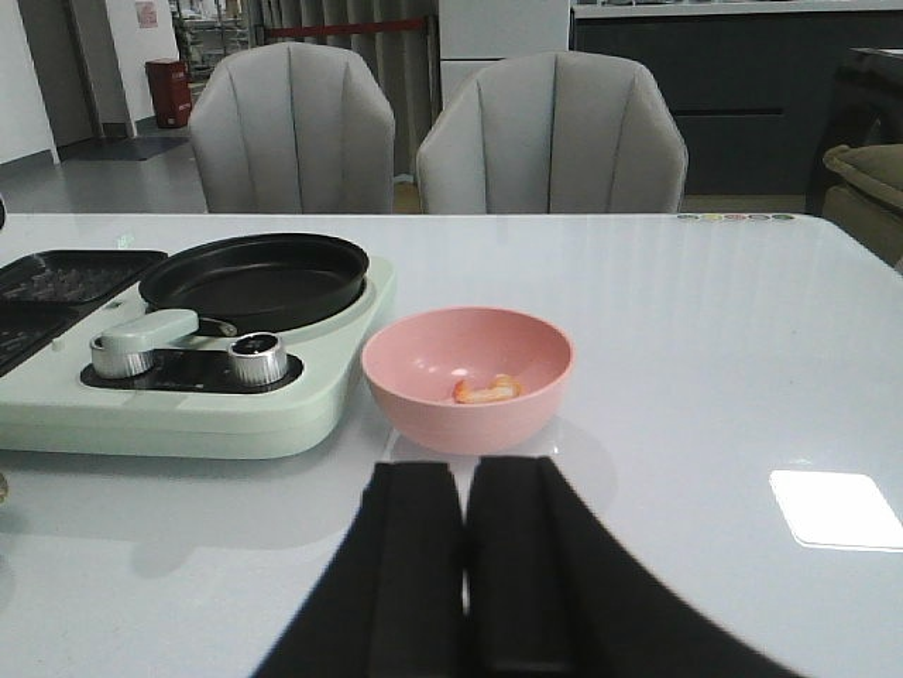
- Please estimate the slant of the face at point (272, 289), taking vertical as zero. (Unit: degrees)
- ~89 degrees
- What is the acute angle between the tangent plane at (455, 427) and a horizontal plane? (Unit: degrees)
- ~71 degrees
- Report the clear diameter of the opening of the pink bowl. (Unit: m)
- ~0.127 metres
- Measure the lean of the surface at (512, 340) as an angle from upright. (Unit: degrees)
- ~30 degrees
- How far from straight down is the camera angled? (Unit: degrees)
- ~64 degrees
